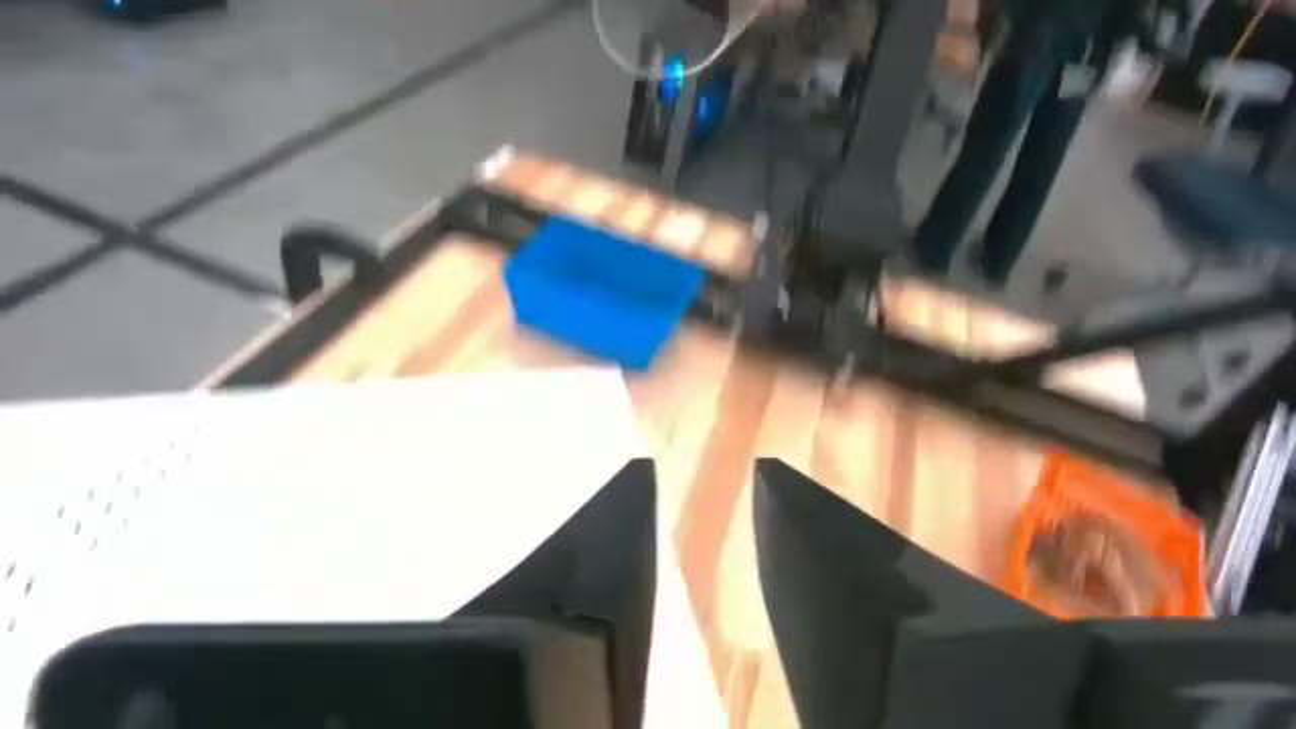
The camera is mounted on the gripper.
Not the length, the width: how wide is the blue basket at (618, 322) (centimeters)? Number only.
16.0
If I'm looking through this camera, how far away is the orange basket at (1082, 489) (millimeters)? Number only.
505
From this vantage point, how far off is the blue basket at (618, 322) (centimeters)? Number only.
53.6
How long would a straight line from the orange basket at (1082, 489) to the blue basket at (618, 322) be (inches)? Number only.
15.2
